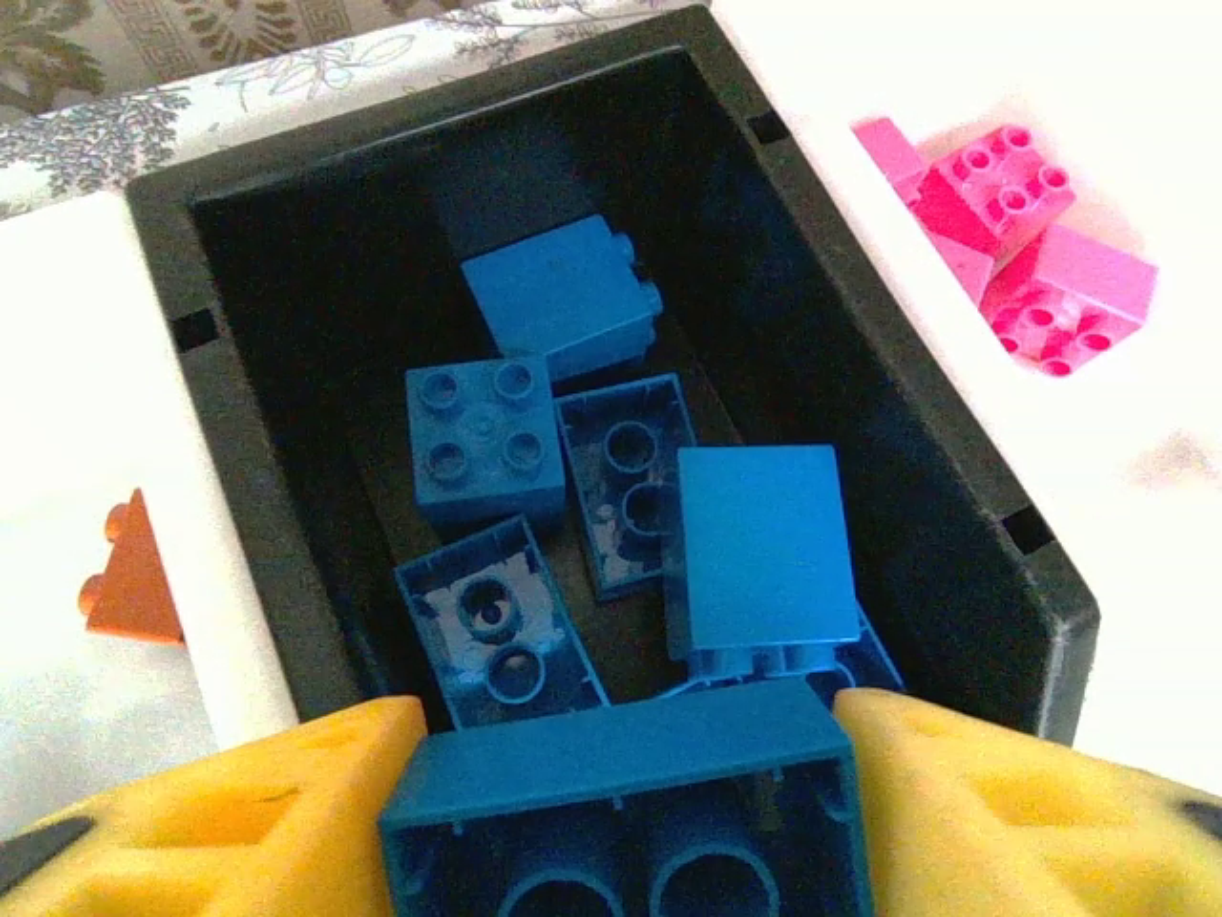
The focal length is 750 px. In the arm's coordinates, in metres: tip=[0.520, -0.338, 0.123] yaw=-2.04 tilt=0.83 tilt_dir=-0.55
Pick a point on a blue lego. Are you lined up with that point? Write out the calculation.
Blue lego: at (707, 803)
Where the gripper would land, going straight down: (631, 732)
Error right in the image ~ 0.006 m
Error up in the image ~ -0.008 m
Image right, in the arm's axes = (cos(yaw), sin(yaw)) = (cos(-2.04), sin(-2.04)) = (-0.452, -0.892)
Image up, in the arm's axes = (-sin(yaw), cos(yaw)) = (0.892, -0.452)
Move = error right * image right + error up * image up = 0.006 * (-0.452, -0.892) + (-0.008) * (0.892, -0.452) = (-0.010, -0.002) m
Target = tip + move = (0.520, -0.338) + (-0.010, -0.002) = (0.510, -0.340) m
Distance to move = sqrt((-0.010)**2 + (-0.002)**2) = 0.010 m
Lined up (within 0.02 m)? 0.010 < 0.02, so yes
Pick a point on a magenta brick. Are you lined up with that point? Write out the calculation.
Magenta brick: at (1072, 297)
Where the gripper would land, going straight down: (631, 732)
Error right in the image ~ 0.122 m
Error up in the image ~ 0.105 m
Image right, in the arm's axes = (cos(yaw), sin(yaw)) = (cos(-2.04), sin(-2.04)) = (-0.452, -0.892)
Image up, in the arm's axes = (-sin(yaw), cos(yaw)) = (0.892, -0.452)
Move = error right * image right + error up * image up = 0.122 * (-0.452, -0.892) + 0.105 * (0.892, -0.452) = (0.039, -0.156) m
Target = tip + move = (0.520, -0.338) + (0.039, -0.156) = (0.559, -0.494) m
Distance to move = sqrt(0.039**2 + (-0.156)**2) = 0.161 m
Lined up (within 0.02 m)? 0.161 >= 0.02, so no
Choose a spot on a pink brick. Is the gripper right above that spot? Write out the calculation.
Pink brick: at (888, 148)
Where the gripper would land, going straight down: (631, 732)
Error right in the image ~ 0.078 m
Error up in the image ~ 0.149 m
Image right, in the arm's axes = (cos(yaw), sin(yaw)) = (cos(-2.04), sin(-2.04)) = (-0.452, -0.892)
Image up, in the arm's axes = (-sin(yaw), cos(yaw)) = (0.892, -0.452)
Move = error right * image right + error up * image up = 0.078 * (-0.452, -0.892) + 0.149 * (0.892, -0.452) = (0.098, -0.137) m
Target = tip + move = (0.520, -0.338) + (0.098, -0.137) = (0.618, -0.475) m
Distance to move = sqrt(0.098**2 + (-0.137)**2) = 0.168 m
Lined up (within 0.02 m)? 0.168 >= 0.02, so no
